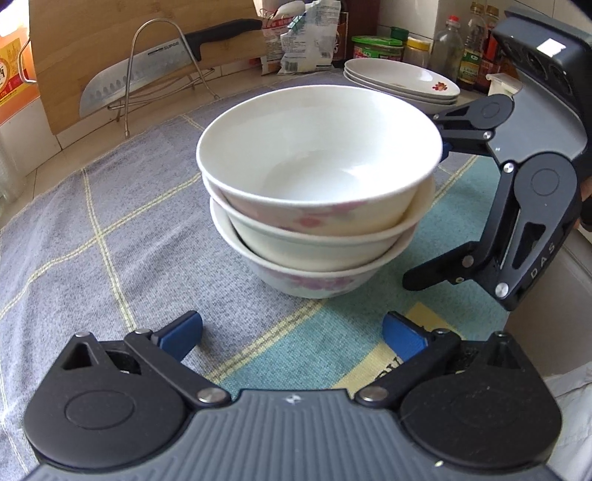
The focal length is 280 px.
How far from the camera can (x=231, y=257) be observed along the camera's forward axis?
0.18 m

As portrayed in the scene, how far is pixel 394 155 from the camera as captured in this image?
136 mm

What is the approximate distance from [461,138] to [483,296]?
0.12 metres

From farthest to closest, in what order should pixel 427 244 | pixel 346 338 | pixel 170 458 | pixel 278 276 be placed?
1. pixel 427 244
2. pixel 346 338
3. pixel 278 276
4. pixel 170 458

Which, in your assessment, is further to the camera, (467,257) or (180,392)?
(467,257)

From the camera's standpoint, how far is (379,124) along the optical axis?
0.458 feet

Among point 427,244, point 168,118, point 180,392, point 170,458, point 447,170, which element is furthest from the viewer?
point 168,118

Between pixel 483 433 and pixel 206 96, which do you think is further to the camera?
pixel 206 96

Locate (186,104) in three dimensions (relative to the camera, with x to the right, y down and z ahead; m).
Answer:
(-0.162, -0.220, 0.358)

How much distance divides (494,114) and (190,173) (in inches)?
10.39

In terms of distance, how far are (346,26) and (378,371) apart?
1.907 feet

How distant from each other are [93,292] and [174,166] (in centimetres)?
14.7

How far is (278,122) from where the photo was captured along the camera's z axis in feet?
0.50

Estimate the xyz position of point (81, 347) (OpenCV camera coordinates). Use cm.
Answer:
(-7.7, 3.6, 7.3)

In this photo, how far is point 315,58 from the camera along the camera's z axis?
1.375ft

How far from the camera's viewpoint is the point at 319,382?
0.433 feet

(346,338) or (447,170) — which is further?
(447,170)

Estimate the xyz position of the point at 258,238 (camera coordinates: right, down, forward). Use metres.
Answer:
(-0.013, -0.004, 0.106)

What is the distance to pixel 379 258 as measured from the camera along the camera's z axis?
0.11m

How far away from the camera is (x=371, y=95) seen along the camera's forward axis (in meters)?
0.14

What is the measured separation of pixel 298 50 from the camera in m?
0.40

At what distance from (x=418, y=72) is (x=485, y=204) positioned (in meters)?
0.31

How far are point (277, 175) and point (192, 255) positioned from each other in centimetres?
8.1
